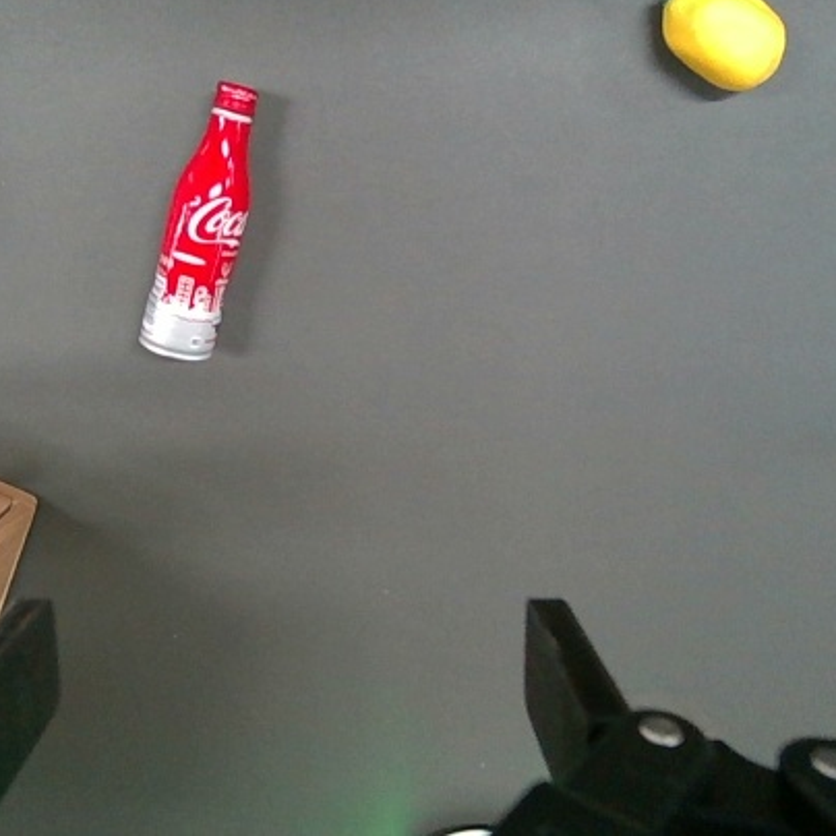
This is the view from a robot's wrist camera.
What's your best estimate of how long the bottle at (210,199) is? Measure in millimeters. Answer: 185 mm
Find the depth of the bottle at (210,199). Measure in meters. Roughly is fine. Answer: 0.52 m
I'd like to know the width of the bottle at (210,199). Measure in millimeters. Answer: 49 mm
